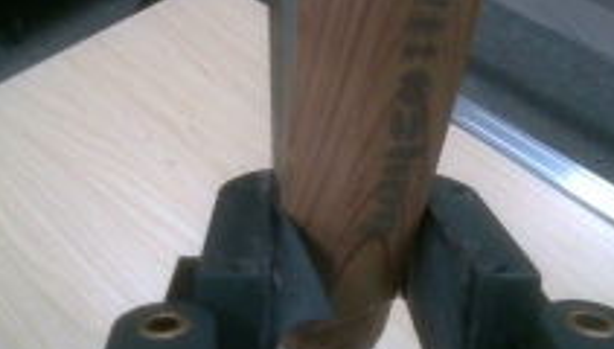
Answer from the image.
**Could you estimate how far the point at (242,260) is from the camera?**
0.077 m

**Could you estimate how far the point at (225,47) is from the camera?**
0.611 m

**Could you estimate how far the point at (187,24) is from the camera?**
0.633 m

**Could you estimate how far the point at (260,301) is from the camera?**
0.074 m

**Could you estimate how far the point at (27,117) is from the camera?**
0.546 m

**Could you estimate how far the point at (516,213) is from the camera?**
0.496 m

